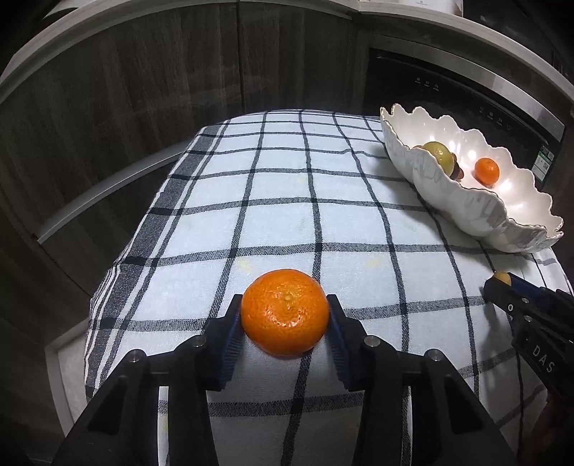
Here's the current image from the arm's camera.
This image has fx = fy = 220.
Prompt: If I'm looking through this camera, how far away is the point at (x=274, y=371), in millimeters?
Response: 102 mm.

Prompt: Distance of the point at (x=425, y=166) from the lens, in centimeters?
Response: 14.4 cm.

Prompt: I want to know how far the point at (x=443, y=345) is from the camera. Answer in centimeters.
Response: 10.5 cm.

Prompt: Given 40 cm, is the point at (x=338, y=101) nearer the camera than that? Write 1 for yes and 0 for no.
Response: 0

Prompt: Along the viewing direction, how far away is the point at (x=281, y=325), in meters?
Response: 0.090 m.

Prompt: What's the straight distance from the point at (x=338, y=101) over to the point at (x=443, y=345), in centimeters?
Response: 70.3 cm.

